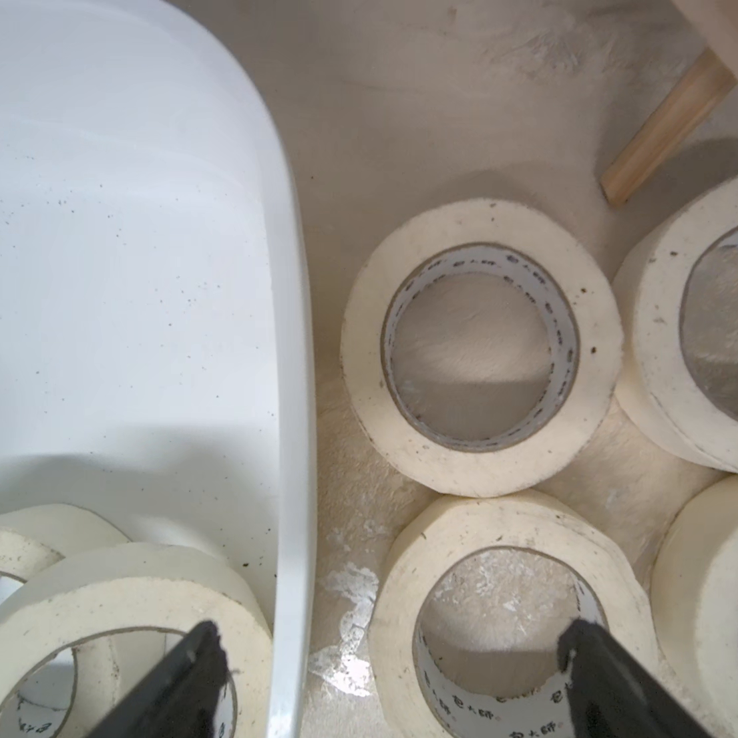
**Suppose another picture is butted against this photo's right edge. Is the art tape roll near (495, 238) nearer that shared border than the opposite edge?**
Yes

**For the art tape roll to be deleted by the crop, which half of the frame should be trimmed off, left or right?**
Right

